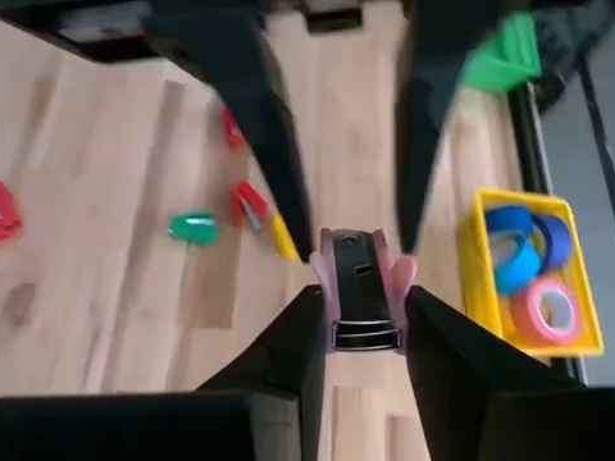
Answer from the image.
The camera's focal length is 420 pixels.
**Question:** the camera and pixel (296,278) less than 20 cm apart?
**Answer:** No

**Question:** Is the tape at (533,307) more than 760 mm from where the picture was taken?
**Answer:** No

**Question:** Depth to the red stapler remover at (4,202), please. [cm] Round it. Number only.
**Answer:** 32

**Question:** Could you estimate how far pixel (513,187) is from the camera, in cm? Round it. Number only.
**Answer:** 47

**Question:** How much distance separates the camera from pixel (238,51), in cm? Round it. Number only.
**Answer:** 11

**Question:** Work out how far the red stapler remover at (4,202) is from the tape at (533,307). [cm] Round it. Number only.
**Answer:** 44

